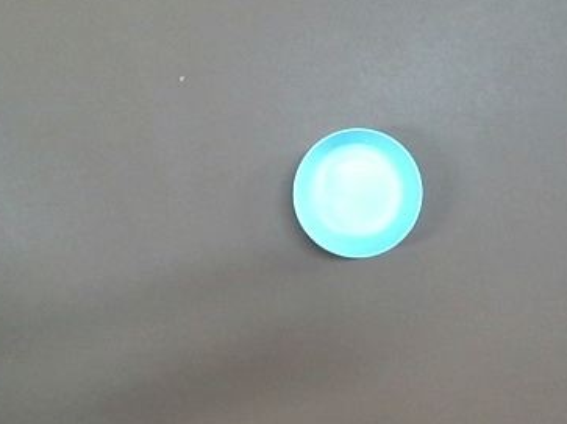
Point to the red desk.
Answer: I don't see the red desk anywhere in the frame.
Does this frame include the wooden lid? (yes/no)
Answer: no
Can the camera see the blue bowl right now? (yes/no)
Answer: yes
